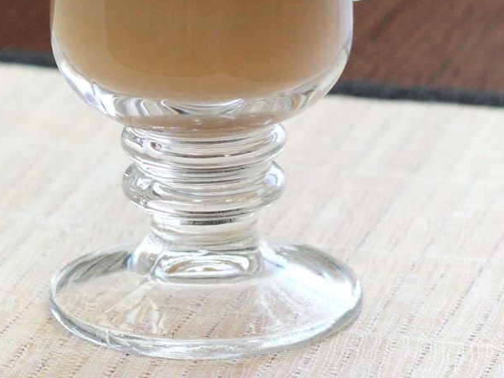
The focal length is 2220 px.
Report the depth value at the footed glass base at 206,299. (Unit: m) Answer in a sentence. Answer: The distance from the camera to the footed glass base at 206,299 is 0.488 m.
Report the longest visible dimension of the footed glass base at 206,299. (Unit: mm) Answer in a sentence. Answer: Judging from the image, the footed glass base at 206,299 is about 68 mm long.
